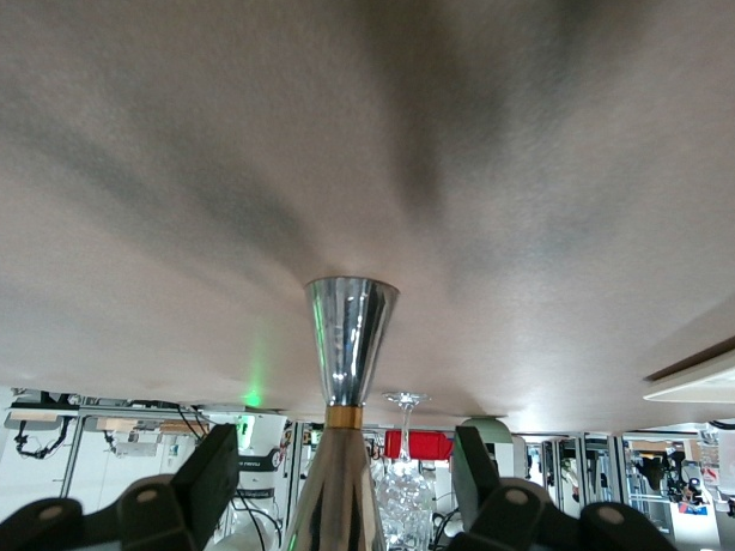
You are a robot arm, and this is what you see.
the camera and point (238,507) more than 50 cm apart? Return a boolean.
true

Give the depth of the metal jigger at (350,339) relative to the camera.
18.5 cm

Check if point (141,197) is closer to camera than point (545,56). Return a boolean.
false

